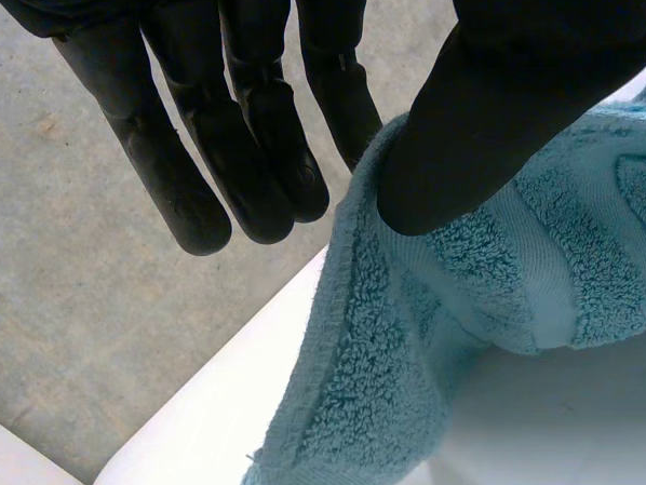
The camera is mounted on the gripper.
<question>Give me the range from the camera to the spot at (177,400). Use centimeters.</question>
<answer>63.1</answer>
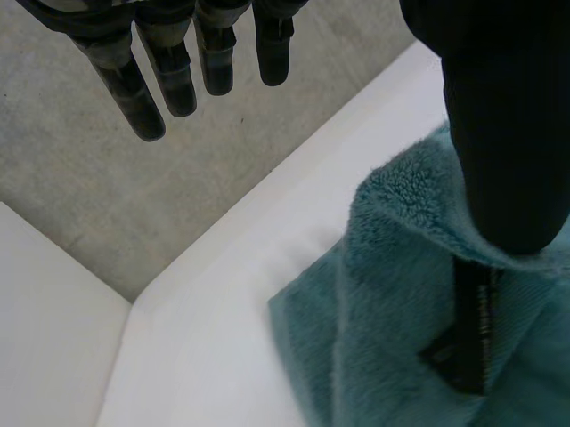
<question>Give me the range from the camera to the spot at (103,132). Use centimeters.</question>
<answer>54.1</answer>
